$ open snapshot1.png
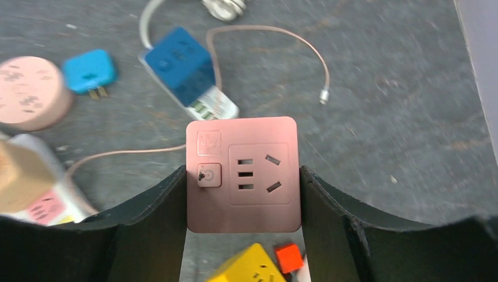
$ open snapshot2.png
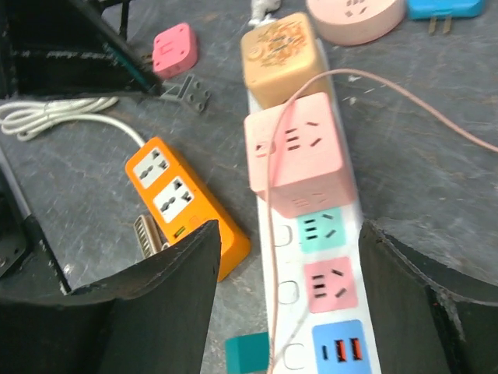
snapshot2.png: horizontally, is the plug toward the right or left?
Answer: Right.
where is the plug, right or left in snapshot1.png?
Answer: Left.
